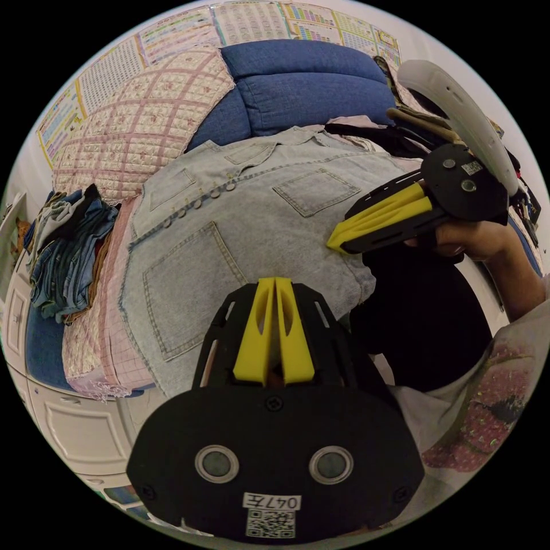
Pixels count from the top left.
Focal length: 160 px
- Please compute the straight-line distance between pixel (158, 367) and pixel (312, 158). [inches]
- I'd say 27.4 in.
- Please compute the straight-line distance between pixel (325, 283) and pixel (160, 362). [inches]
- I'd say 12.8 in.
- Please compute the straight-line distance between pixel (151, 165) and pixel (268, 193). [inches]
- I'd say 29.1 in.
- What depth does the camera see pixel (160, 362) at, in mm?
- It's 228 mm away.
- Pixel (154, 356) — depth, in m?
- 0.235 m or so.
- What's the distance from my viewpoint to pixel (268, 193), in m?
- I'd say 0.377 m.
